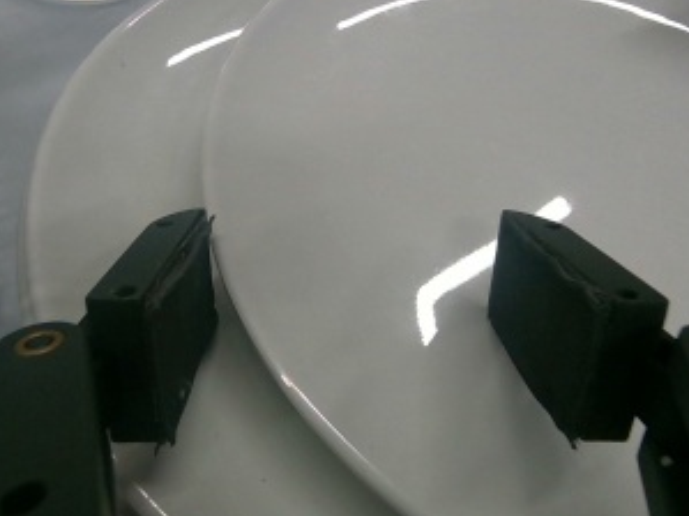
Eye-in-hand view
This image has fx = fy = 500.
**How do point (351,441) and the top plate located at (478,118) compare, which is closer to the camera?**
Between point (351,441) and the top plate located at (478,118), the one more in the foreground is point (351,441).

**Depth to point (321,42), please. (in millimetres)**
Point (321,42) is at a depth of 159mm.

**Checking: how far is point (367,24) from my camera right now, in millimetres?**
The z-distance from the camera to point (367,24) is 167mm.

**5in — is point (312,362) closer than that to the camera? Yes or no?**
Yes

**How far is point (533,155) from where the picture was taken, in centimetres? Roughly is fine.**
From the viewpoint of this photo, point (533,155) is 15cm away.

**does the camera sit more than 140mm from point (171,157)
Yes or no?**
No

